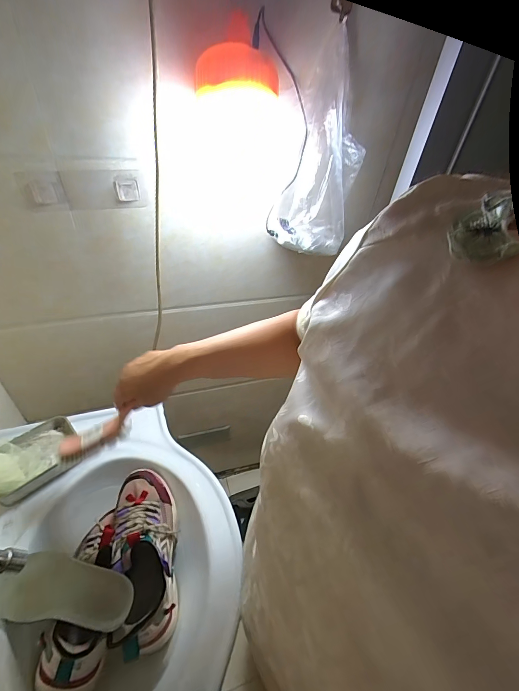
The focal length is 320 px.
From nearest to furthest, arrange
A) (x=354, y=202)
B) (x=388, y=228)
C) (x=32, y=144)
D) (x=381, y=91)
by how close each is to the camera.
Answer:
(x=388, y=228), (x=32, y=144), (x=381, y=91), (x=354, y=202)

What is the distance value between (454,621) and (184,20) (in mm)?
583

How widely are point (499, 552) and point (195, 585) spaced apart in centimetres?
49.8

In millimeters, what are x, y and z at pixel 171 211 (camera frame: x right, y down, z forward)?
(-153, -233, 563)

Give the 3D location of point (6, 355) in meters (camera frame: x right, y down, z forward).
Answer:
(-0.530, 0.021, 0.679)

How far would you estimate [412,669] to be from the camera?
147 millimetres

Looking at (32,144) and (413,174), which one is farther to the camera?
(413,174)

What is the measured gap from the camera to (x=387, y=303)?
7.88 inches

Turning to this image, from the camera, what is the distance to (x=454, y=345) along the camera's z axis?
16.3 centimetres

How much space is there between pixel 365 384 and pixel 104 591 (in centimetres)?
45.4

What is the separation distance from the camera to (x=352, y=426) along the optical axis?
18.4cm

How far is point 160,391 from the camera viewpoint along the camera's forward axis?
1.357 ft

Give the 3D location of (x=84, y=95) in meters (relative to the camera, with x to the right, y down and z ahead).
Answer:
(-0.227, -0.326, 0.422)

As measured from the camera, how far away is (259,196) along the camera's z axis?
0.603 metres

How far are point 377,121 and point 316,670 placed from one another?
73.9 cm

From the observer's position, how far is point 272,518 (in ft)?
0.794

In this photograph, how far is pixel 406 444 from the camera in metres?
0.162

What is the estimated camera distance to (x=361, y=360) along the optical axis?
20.2cm

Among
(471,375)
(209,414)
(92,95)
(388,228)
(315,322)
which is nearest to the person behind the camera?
(471,375)

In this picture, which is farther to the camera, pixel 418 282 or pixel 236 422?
pixel 236 422

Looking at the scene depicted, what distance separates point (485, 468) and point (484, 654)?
0.075 meters

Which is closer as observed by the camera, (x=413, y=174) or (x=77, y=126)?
(x=77, y=126)
